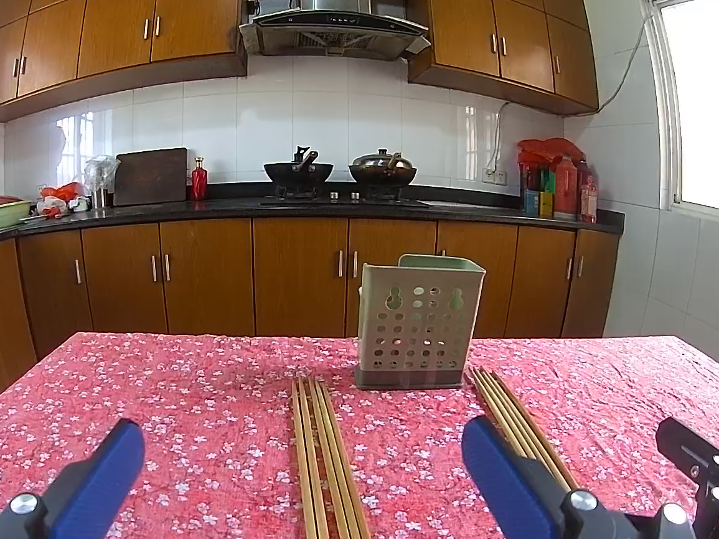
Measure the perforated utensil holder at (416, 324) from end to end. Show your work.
True span ≈ 15.6 cm
Edges: (415, 389), (424, 255)
Span in the image = √((424 − 415)² + (389 − 255)²) = 134 px
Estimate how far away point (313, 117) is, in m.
1.833
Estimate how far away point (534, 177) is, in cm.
183.8
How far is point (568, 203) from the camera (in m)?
1.651
